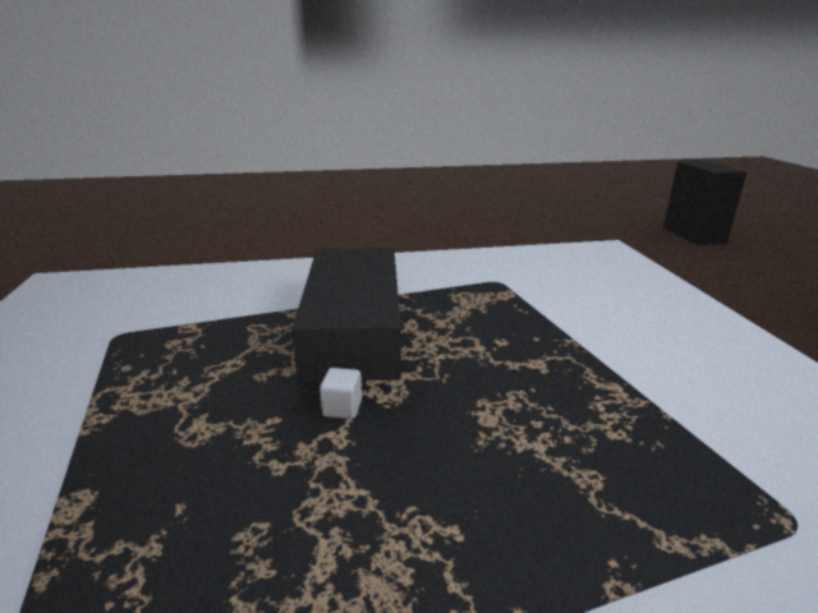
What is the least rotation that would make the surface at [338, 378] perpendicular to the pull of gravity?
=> 1°
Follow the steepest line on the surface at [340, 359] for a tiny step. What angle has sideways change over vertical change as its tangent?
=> 0°
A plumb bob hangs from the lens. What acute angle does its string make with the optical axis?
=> 64°
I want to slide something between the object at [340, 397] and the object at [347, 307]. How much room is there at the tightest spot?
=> 0.7 inches
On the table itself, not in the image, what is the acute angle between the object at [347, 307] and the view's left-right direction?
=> 87°
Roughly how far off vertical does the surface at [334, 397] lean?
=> 1°
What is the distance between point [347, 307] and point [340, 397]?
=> 3.4 inches
